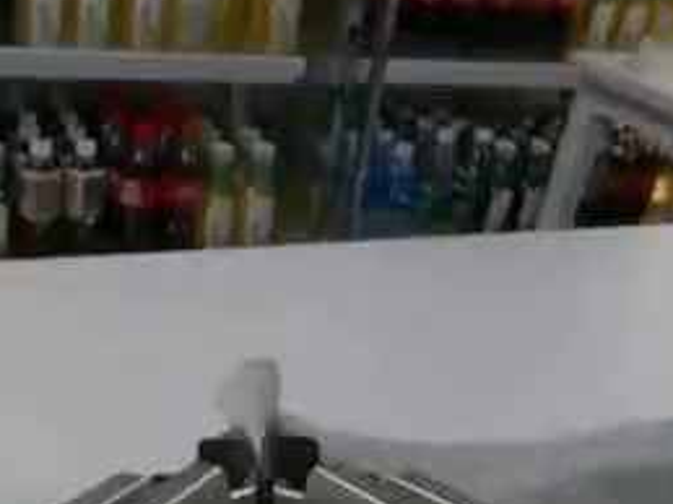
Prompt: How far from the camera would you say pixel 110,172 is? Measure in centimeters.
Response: 124.1

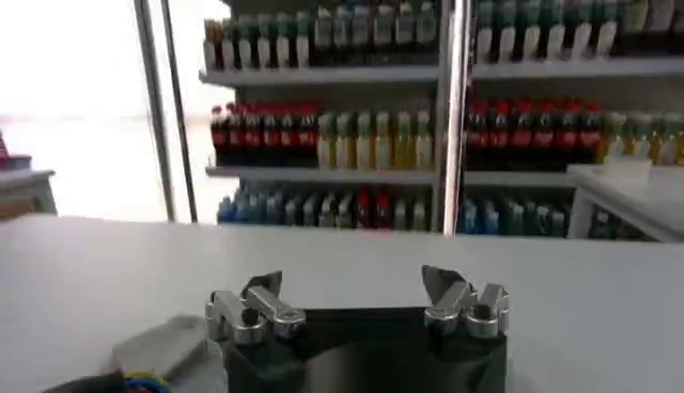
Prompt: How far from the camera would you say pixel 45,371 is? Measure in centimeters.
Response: 22.8

